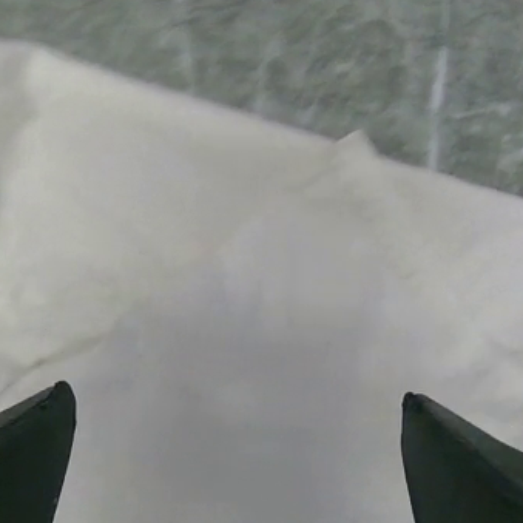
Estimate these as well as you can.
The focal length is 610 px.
Q1. Advance the TCP 220 millimetres along its approach direction: would it remain short of the cloth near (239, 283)? Answer yes or no.
A1. no

